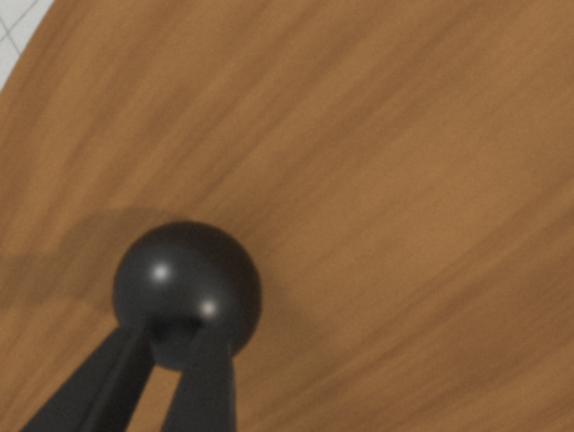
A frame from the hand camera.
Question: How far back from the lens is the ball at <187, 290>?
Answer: 4.2 inches

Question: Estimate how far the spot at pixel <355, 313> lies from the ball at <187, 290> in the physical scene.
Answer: 2.2 inches

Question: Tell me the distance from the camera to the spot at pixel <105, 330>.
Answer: 6.5 inches

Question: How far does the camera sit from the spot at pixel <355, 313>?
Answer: 5.6 inches

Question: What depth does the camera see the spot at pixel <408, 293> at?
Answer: 5.3 inches

